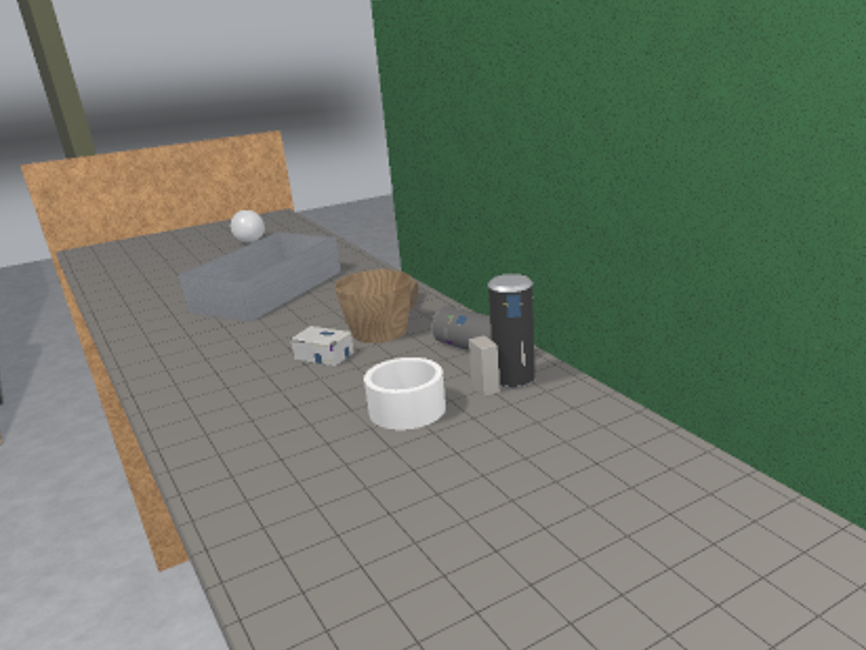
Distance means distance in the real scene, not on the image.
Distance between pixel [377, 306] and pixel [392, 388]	17 cm
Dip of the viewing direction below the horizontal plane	23 deg
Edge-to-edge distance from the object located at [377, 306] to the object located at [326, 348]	3 cm
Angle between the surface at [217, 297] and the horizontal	90 deg
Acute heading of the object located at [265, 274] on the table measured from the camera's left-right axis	61 deg
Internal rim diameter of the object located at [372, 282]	10 cm
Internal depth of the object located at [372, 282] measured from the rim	7 cm
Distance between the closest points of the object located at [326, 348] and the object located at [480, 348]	20 cm
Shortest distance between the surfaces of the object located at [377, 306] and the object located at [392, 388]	15 cm
